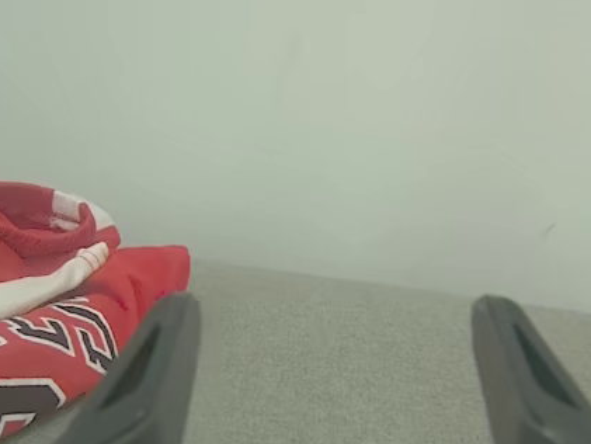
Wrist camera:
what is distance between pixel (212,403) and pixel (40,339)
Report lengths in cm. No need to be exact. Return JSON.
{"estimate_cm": 8}
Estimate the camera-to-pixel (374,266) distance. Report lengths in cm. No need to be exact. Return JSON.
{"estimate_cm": 67}
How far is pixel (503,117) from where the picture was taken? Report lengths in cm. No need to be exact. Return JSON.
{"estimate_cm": 61}
